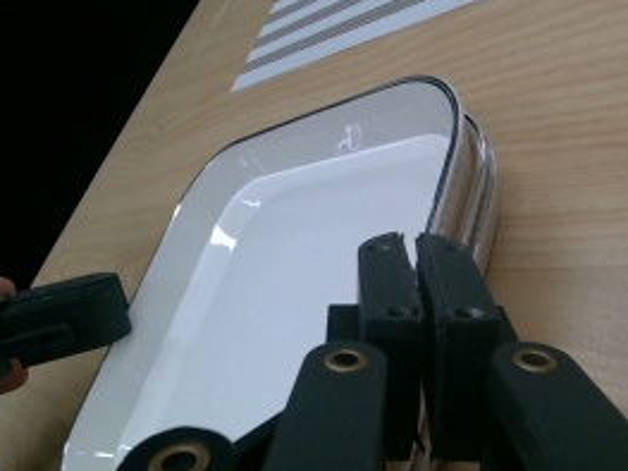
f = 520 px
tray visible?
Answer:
Yes.
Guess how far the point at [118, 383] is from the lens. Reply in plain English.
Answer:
Relative to the camera, the point at [118, 383] sits at a depth of 211 millimeters.
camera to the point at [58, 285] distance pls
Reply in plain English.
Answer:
The camera depth at the point at [58, 285] is 220 millimeters.
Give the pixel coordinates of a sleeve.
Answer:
I can't spot any sleeve.
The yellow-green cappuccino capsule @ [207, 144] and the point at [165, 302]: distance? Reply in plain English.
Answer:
I'd need a view that shows the yellow-green cappuccino capsule, and this one doesn't.
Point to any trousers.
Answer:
I don't see any trousers in this image.
